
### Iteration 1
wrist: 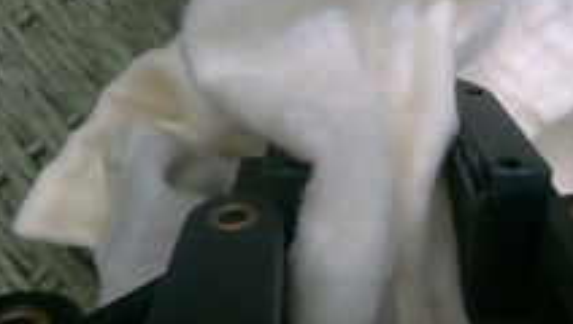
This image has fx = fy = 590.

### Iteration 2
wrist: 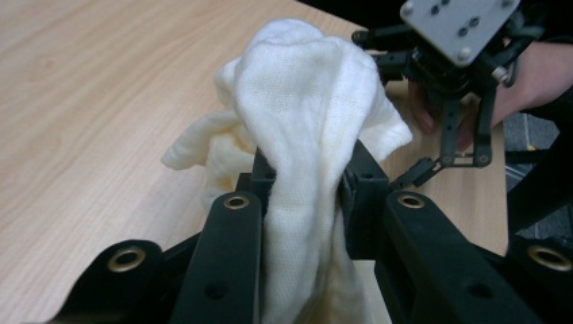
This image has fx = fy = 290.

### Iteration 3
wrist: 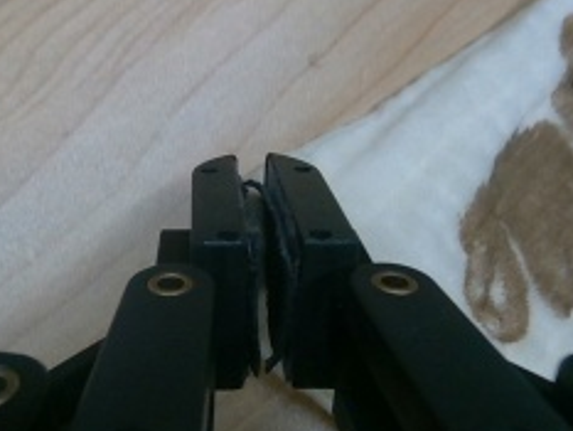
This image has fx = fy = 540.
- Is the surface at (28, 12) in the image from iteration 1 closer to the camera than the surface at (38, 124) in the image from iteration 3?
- no
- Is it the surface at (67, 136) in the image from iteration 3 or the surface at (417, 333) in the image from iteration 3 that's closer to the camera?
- the surface at (417, 333) in the image from iteration 3
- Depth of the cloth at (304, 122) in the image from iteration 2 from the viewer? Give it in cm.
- approximately 9.6 centimetres
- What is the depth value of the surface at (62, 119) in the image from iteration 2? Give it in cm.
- approximately 23.0 centimetres
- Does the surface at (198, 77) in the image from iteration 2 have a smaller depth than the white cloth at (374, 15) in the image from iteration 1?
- no
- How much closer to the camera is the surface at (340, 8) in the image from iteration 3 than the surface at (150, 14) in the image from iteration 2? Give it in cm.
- 17.4 centimetres
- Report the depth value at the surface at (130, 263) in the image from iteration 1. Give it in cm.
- approximately 9.6 centimetres
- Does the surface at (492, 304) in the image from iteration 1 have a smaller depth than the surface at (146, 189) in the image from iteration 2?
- yes
